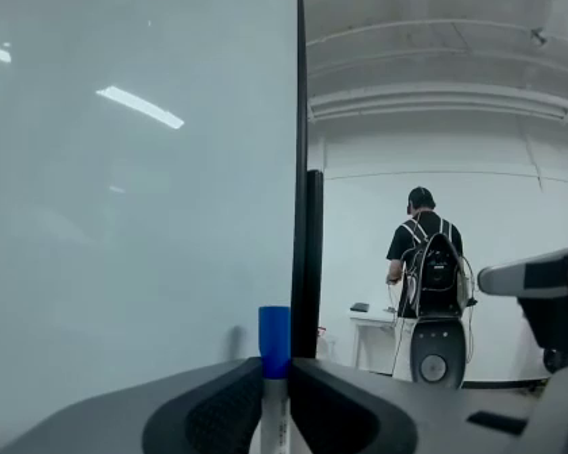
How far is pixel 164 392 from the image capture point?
53 millimetres

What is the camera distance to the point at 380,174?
2243 mm

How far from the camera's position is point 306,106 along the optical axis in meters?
0.242

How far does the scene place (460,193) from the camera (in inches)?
72.23

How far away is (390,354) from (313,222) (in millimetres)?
2129

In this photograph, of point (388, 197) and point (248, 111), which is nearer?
point (248, 111)

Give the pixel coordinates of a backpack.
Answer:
(426, 270)

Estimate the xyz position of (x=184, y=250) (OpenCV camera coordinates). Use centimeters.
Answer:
(-4.9, 1.1, 9.4)

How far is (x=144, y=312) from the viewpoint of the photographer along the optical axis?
7.1 centimetres

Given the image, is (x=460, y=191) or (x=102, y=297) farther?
(x=460, y=191)

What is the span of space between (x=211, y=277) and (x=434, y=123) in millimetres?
3013

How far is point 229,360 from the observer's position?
0.357 feet

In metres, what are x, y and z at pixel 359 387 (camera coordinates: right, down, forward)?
(0.030, 0.061, 0.063)

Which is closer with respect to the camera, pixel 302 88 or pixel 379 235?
pixel 302 88

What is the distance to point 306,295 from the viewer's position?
0.193 m

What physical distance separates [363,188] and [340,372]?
2443 mm

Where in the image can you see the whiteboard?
[49,184]

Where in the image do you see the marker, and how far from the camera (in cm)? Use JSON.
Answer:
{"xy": [275, 360], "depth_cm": 9.6}

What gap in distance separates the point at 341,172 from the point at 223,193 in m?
2.539

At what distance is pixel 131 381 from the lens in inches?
2.31
